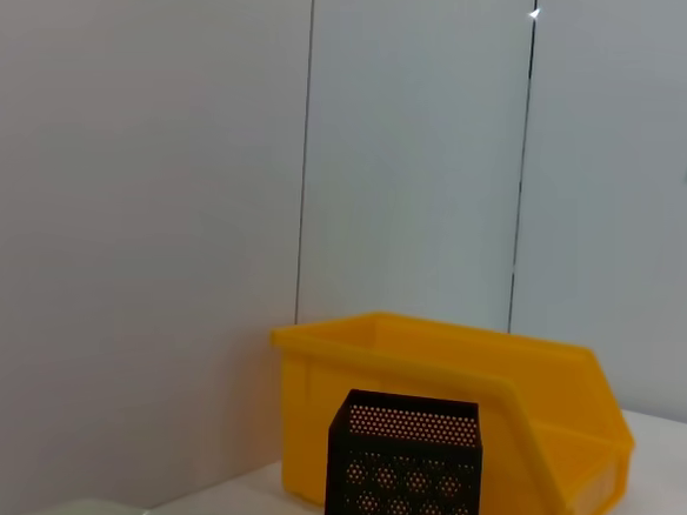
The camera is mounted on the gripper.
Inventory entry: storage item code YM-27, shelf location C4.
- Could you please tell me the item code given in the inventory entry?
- The item code in the entry is YM-27.
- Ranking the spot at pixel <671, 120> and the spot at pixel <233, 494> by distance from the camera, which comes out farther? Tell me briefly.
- It's the spot at pixel <671, 120>.
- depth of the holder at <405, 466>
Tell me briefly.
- 0.334 meters from the camera.
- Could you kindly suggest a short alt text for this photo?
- Perforated black container before a yellow bin
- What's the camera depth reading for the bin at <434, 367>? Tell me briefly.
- 0.428 meters, roughly.
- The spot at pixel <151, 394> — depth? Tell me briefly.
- I'd estimate 0.466 meters.
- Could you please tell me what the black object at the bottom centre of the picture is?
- A black mesh pen holder
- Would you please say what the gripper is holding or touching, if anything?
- No gripper can be clearly seen in the photo, so nothing is visibly being held.
